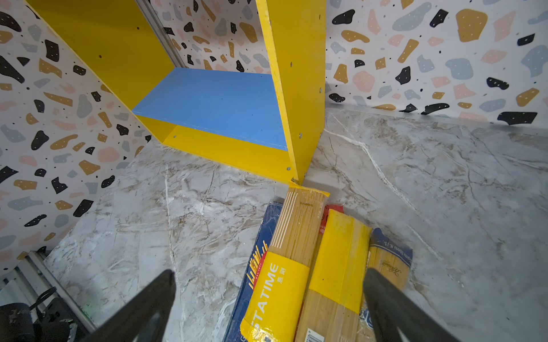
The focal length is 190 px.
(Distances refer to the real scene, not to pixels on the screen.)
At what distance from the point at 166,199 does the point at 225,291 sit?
0.296m

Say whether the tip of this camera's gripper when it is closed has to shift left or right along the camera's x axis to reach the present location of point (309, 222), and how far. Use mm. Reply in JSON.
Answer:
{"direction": "right", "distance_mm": 74}

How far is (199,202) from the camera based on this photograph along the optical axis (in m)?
0.507

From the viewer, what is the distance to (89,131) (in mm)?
605

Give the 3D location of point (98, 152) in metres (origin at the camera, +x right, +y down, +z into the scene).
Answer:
(-0.568, -0.049, 0.636)

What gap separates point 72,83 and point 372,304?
2.680 ft

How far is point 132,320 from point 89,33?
0.621 metres

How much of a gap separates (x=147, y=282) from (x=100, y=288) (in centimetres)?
12.2

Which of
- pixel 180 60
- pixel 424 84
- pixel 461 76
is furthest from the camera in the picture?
pixel 180 60

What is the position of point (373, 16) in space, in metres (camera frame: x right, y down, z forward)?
(0.225, -0.309, 0.417)

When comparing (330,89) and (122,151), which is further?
(122,151)

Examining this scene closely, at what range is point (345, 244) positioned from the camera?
1.119ft

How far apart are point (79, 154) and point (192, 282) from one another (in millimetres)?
538

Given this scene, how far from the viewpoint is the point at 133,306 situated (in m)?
0.069

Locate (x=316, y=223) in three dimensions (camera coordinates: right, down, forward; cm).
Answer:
(8.6, 9.5, 35.7)

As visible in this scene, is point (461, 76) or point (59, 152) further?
point (59, 152)

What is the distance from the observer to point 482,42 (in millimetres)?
372

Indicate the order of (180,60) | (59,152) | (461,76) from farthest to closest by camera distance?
1. (180,60)
2. (59,152)
3. (461,76)

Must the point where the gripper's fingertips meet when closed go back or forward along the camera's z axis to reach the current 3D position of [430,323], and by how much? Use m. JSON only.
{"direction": "back", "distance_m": 0.032}

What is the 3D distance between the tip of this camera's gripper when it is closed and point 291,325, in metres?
0.267

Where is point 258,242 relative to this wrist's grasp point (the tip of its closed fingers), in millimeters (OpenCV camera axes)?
(-23, 88, 293)

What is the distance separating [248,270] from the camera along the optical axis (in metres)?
0.365

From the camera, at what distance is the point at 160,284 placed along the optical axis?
8.2cm

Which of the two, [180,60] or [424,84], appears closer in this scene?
[424,84]

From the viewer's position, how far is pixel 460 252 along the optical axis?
0.331 metres

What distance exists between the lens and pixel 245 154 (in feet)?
1.791

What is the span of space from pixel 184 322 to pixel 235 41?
0.699 metres
